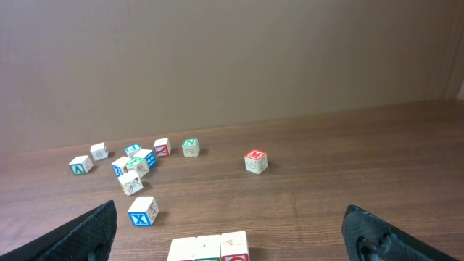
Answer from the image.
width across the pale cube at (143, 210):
4.3 centimetres
